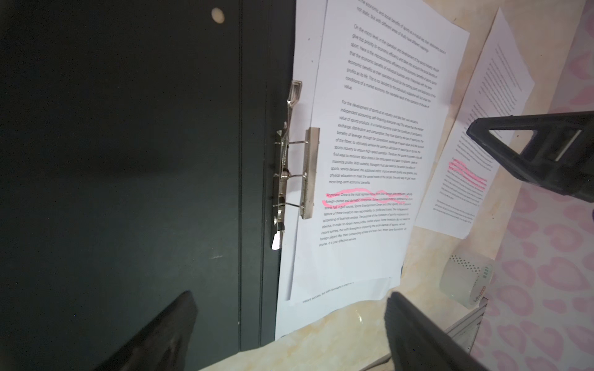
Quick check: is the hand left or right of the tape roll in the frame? left
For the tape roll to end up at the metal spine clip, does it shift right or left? left
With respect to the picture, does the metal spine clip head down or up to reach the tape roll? down
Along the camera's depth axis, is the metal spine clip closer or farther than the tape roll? closer
